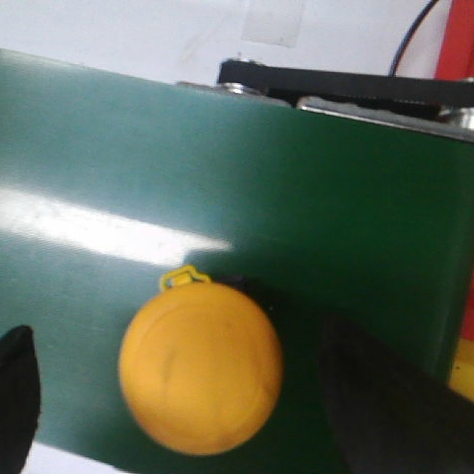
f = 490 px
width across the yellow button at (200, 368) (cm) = 4.6
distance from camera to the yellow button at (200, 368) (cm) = 13.0
